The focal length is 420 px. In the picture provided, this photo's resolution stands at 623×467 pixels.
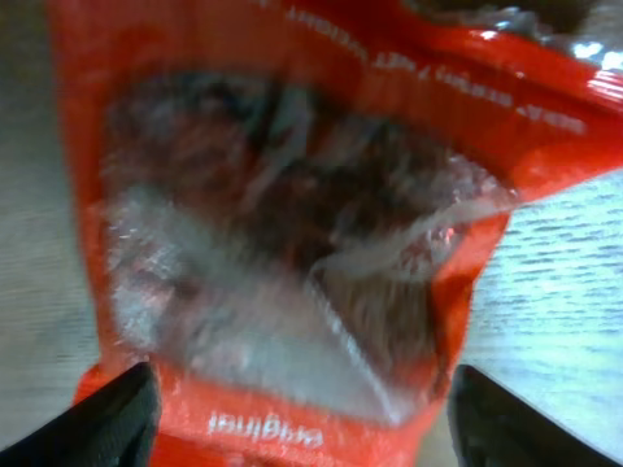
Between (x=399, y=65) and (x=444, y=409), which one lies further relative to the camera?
(x=444, y=409)

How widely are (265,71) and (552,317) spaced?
0.347ft

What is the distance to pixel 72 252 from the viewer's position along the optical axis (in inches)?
5.01

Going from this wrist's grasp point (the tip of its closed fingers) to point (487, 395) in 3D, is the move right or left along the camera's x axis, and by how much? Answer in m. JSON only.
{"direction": "right", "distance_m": 0.035}

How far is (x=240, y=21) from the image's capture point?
8.5cm

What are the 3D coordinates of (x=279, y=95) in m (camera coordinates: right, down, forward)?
(-0.007, -0.030, 0.092)

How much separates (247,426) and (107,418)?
0.04 meters

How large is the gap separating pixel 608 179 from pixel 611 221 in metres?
0.01

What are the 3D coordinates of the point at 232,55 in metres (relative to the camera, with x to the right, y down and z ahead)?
(-0.017, -0.038, 0.089)

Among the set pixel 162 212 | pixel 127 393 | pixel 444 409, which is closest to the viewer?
pixel 127 393

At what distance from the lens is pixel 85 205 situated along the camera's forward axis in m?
0.11

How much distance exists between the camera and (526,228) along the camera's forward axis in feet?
0.36

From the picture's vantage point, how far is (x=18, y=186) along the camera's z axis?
0.378ft

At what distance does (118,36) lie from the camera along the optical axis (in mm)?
90

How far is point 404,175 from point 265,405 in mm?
66

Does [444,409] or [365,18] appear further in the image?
[444,409]

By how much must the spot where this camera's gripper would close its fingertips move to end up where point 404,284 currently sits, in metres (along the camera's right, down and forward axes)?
(0.025, -0.022, 0.008)

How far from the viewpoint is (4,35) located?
0.303 ft

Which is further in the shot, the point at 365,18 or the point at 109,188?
the point at 109,188

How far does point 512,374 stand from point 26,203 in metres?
0.16

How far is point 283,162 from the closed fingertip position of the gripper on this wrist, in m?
0.05

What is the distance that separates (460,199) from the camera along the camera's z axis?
3.91 inches

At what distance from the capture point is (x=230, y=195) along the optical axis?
10.1cm

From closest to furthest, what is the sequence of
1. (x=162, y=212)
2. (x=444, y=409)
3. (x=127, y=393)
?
1. (x=127, y=393)
2. (x=162, y=212)
3. (x=444, y=409)

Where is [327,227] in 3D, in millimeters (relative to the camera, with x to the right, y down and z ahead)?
(4, -1, 99)

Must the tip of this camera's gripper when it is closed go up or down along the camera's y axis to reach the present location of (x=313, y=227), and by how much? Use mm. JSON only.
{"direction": "up", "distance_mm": 36}

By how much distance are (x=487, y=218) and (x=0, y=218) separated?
0.14 metres
